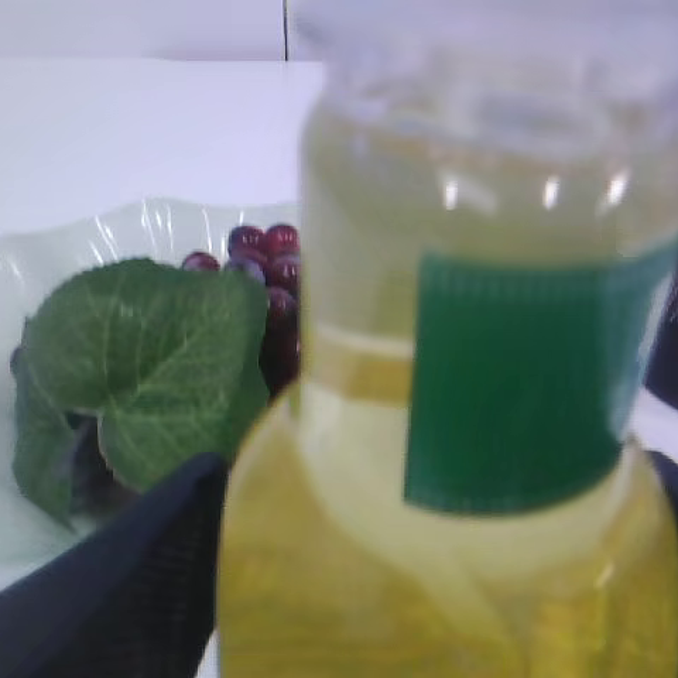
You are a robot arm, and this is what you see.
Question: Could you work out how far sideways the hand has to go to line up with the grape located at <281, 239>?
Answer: left: 2.3 inches

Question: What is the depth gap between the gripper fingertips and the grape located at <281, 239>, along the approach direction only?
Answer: 7.1 inches

